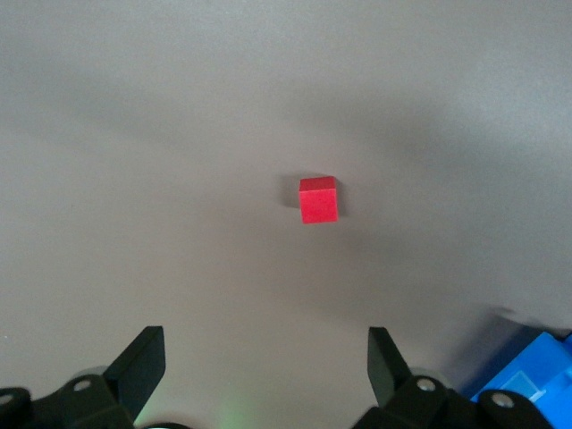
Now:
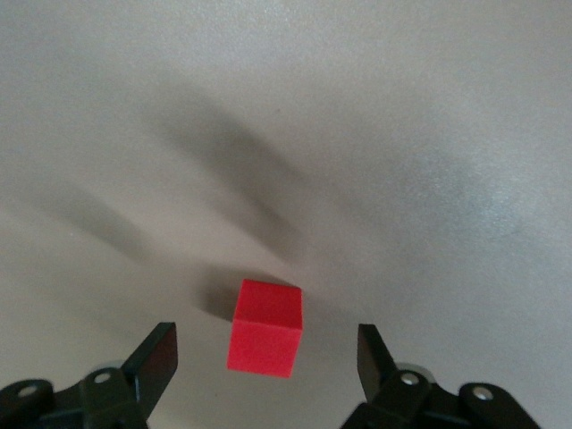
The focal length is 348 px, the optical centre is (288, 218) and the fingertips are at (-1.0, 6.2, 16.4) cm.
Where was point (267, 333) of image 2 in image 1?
[318, 196]
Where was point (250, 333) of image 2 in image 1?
[309, 198]
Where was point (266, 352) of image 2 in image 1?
[320, 208]
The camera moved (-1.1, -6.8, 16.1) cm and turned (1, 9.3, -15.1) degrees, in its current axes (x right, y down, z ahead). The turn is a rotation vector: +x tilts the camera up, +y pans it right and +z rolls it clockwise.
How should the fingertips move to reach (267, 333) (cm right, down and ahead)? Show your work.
Same point in image 1: (318, 196)
Lens distortion: small
With the camera's turn undone = (318, 196) rotated by (-1, -9.3, 15.1) degrees = (266, 203)
Shift in y = 203 − 333 = -130 px
Pixels from centre = 203 − 218 = -15 px
Depth = (focal length × move down − pixels from centre × move ahead) / shift = (348 × (-6.8) − (-15) × 16.1) / (-130) = (-2366.4 − (-241.5)) / (-130) = -2124.9 / (-130) = 16.3 cm
Right of the camera = (x − centre x) × depth / focal length = (267 − 288) × 16.3 / 348 = -1.0 cm
Down from the camera = (y − centre y) × depth / focal length = (333 − 218) × 16.3 / 348 = 5.4 cm
Offset = (right, down, depth) − fingertips = (-1.0, 5.4, 16.3) − (-1.0, 6.2, 16.4) = (0.0, -0.8, -0.1) cm
If I closed now, would that point be between the fingertips? yes
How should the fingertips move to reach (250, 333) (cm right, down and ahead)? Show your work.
Same point in image 1: (309, 198)
Lens distortion: small
With the camera's turn undone = (309, 198) rotated by (-1, -9.3, 15.1) degrees = (257, 203)
Shift in y = 203 − 333 = -130 px
Pixels from centre = 203 − 218 = -15 px
Depth = (focal length × move down − pixels from centre × move ahead) / shift = (348 × (-6.8) − (-15) × 16.1) / (-130) = (-2366.4 − (-241.5)) / (-130) = -2124.9 / (-130) = 16.3 cm
Right of the camera = (x − centre x) × depth / focal length = (250 − 288) × 16.3 / 348 = -1.8 cm
Down from the camera = (y − centre y) × depth / focal length = (333 − 218) × 16.3 / 348 = 5.4 cm
Offset = (right, down, depth) − fingertips = (-1.8, 5.4, 16.3) − (-1.0, 6.2, 16.4) = (-0.8, -0.8, -0.1) cm
If I closed now, would that point be between the fingertips? yes
